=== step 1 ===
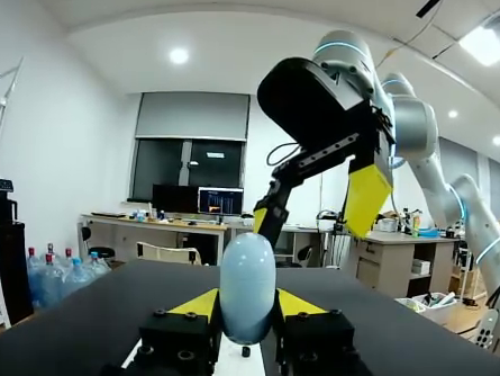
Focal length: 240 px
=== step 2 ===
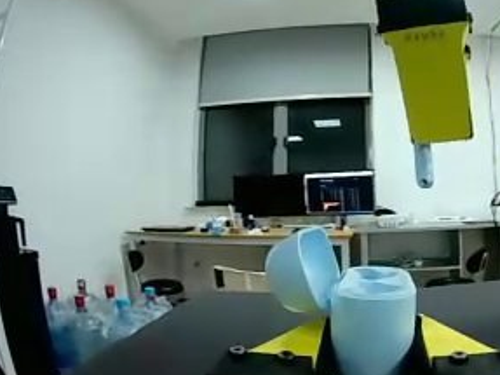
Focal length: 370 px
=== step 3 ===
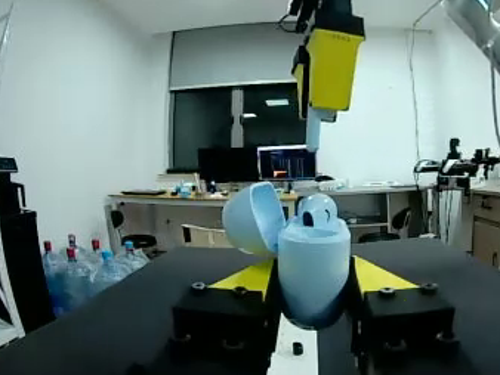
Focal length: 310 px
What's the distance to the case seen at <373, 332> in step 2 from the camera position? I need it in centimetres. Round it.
About 10 cm from the camera.
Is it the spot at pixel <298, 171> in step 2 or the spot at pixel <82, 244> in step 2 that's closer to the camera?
Going with the spot at pixel <82, 244> in step 2.
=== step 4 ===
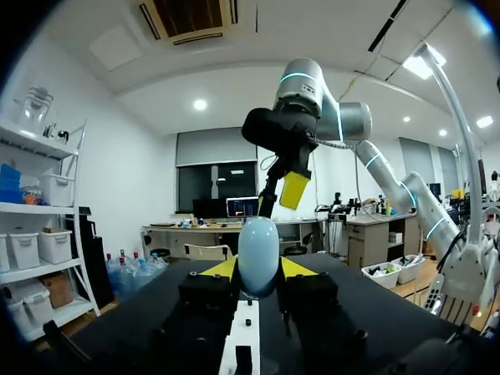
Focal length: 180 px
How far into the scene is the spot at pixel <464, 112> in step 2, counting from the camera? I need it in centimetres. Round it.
It's about 10 cm away.
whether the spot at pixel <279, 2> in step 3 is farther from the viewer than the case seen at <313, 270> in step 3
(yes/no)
yes
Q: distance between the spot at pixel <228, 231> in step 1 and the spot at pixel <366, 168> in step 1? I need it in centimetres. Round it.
It comes to 260 cm.
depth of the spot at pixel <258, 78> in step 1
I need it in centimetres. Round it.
It's about 259 cm away.
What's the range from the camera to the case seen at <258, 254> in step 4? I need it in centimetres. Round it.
The camera is 9 cm from the case seen at <258, 254> in step 4.
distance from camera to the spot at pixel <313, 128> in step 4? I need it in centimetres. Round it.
The depth is 27 cm.
